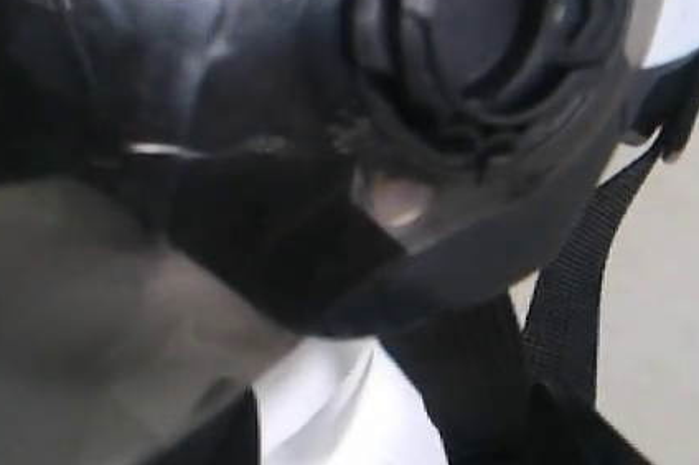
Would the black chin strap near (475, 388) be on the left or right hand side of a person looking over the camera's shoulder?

right

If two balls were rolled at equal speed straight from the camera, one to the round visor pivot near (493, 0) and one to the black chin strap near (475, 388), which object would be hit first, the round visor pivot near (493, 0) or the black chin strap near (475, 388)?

the round visor pivot

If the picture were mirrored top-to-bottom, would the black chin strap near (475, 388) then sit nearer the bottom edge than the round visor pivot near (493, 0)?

no

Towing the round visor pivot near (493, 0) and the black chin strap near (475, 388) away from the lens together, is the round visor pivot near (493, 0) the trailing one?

yes

